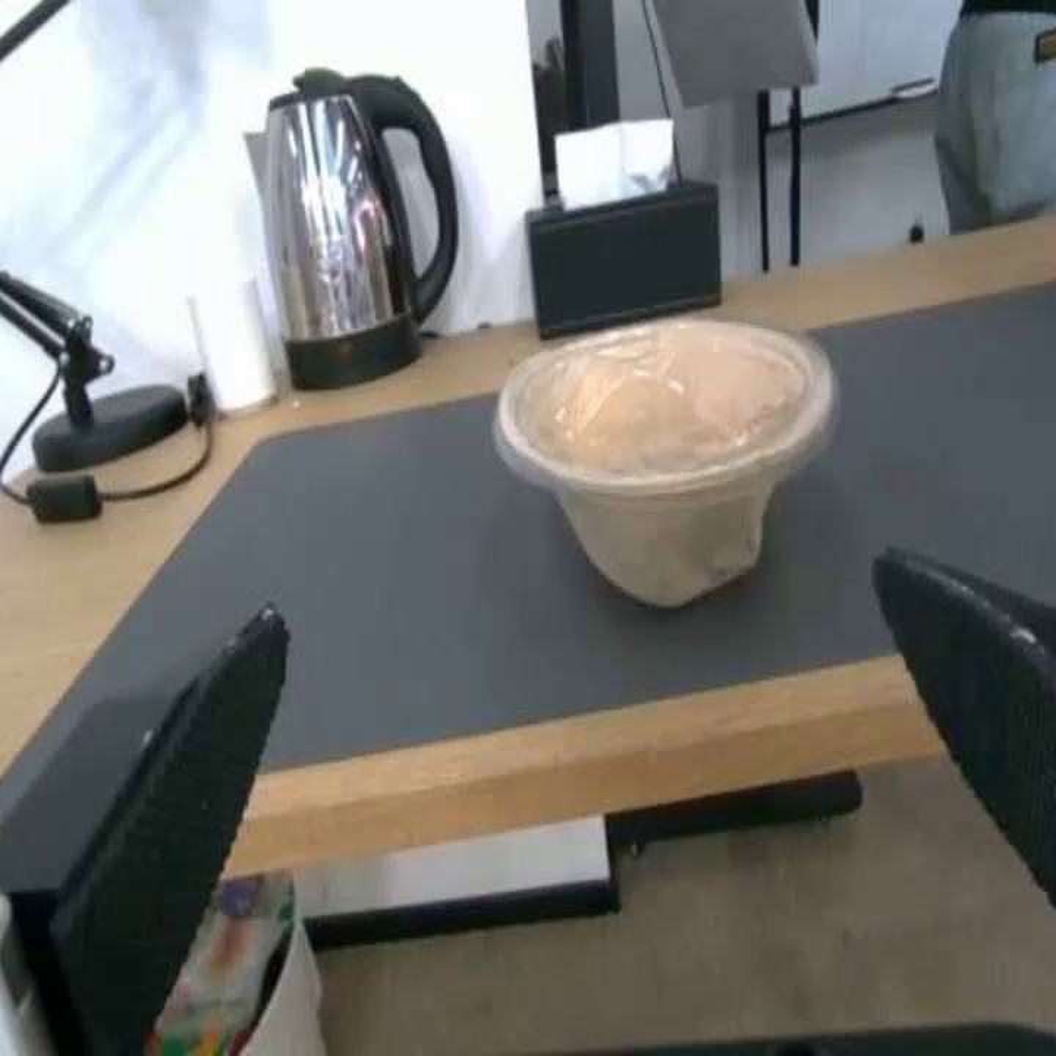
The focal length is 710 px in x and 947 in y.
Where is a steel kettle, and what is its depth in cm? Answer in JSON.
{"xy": [352, 291], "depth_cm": 71.3}
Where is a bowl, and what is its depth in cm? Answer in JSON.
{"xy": [660, 430], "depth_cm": 38.9}
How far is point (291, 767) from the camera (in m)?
0.253
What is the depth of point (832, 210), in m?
2.792
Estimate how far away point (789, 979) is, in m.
1.046
